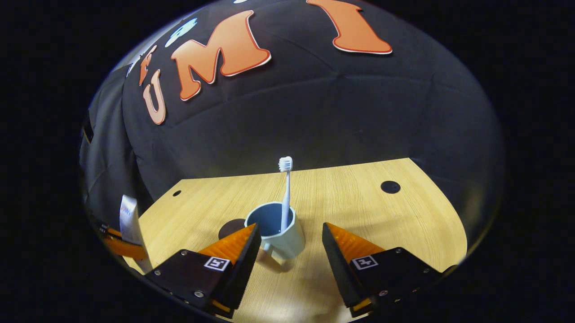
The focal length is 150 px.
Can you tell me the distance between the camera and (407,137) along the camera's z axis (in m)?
0.312

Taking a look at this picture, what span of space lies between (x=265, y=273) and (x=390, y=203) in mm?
285

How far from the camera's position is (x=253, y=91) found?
326mm

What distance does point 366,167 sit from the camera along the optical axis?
390 mm

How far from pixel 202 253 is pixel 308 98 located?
37.8 centimetres

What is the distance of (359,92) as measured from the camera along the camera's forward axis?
27.8cm

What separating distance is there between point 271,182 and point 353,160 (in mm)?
270

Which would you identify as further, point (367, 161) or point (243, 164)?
point (243, 164)

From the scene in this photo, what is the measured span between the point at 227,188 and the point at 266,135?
25.6 cm

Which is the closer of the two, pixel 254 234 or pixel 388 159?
pixel 254 234

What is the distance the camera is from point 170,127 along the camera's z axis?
45.6 cm

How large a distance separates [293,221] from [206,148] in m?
0.480

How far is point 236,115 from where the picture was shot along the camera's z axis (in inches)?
15.10

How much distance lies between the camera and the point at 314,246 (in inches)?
8.25

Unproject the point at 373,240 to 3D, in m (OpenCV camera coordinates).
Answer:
(0.142, 0.142, 0.181)

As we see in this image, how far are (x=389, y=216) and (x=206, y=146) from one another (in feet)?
1.992

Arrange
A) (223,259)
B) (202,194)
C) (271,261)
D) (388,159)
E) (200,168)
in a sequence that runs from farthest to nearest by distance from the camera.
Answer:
1. (200,168)
2. (202,194)
3. (388,159)
4. (271,261)
5. (223,259)

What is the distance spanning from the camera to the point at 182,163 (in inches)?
23.64

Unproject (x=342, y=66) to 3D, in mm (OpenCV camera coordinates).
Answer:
(127, -266, 241)

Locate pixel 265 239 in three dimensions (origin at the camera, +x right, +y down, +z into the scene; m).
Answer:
(-0.027, 0.099, 0.151)

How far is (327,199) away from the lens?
31.9 centimetres

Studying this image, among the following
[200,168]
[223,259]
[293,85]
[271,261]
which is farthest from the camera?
[200,168]

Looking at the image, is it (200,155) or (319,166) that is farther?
(200,155)
